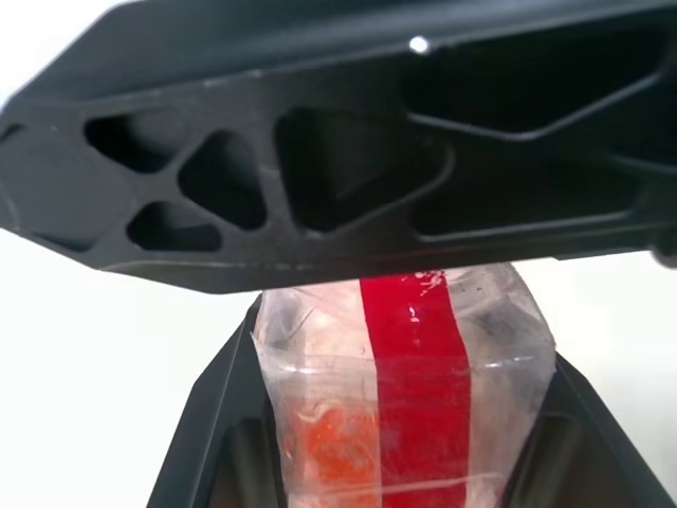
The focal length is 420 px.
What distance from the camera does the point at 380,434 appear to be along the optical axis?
6.1 cm

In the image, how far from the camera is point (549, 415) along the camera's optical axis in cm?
6.1

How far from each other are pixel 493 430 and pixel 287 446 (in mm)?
31

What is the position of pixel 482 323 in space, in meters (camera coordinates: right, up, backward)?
(0.021, -0.010, -0.061)

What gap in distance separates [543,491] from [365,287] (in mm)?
41

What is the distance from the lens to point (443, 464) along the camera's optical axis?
0.204ft

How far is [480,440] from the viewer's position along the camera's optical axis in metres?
0.061

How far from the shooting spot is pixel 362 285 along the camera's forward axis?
0.064 metres

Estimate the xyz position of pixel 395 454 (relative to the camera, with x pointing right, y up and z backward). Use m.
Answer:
(0.008, -0.029, -0.062)

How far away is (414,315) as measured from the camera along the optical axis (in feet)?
0.202

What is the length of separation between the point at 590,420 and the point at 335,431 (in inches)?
1.44

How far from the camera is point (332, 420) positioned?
6.1 centimetres

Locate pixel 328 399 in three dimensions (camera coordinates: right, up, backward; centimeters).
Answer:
(-0.2, -2.0, -6.0)

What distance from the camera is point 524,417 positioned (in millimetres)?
61

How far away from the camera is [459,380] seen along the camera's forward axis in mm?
58
